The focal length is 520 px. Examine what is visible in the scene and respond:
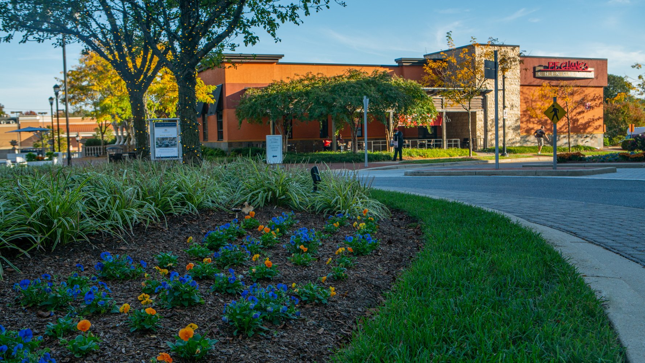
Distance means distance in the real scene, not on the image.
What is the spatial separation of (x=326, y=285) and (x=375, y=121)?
33536mm

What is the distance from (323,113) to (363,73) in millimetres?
4978

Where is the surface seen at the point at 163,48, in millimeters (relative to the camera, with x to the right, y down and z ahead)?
(-5864, -4926, 19391)

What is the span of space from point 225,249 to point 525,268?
2.47m

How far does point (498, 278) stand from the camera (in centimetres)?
410

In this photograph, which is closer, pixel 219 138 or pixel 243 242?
pixel 243 242

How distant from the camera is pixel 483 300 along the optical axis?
358cm

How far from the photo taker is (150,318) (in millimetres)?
2996

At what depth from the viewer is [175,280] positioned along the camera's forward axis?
134 inches

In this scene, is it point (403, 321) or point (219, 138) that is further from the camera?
point (219, 138)

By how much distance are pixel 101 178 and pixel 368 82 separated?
78.7ft

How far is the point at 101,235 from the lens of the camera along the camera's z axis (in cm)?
491

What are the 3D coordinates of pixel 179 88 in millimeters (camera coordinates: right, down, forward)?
(-3151, -2049, 11555)

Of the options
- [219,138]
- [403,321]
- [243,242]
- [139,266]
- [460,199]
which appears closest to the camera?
[403,321]

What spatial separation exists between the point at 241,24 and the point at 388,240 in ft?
26.5

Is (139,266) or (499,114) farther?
(499,114)

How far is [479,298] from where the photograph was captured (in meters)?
3.63

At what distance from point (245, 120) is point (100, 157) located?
50.7ft

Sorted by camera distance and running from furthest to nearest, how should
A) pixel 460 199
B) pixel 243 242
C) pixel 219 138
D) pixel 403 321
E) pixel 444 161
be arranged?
pixel 219 138 → pixel 444 161 → pixel 460 199 → pixel 243 242 → pixel 403 321

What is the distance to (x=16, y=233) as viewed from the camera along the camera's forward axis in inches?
170

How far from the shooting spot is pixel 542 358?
2771mm

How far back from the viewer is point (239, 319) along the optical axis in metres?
3.11

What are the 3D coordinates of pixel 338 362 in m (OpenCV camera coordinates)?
(0.09, 0.97, 2.83)
